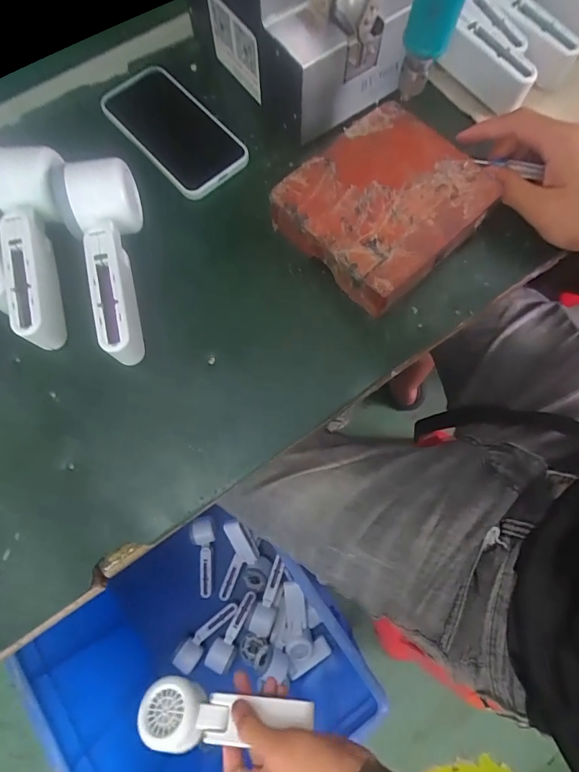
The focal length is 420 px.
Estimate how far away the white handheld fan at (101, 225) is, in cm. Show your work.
Edge pixels: (76, 162), (138, 364)
Actual size ≈ 17.0 cm
Apparent size = sqrt((138 - 76)^2 + (364 - 162)^2) = 211 px
Depth = focal length * actual size / apparent size = 420 * 17.0 / 211 = 33.8 cm
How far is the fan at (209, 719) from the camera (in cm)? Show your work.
Edge pixels: (143, 696), (313, 729)
Actual size ≈ 16.9 cm
Apparent size = sqrt((313 - 143)^2 + (729 - 696)^2) = 173 px
Depth = focal length * actual size / apparent size = 420 * 16.9 / 173 = 41.0 cm
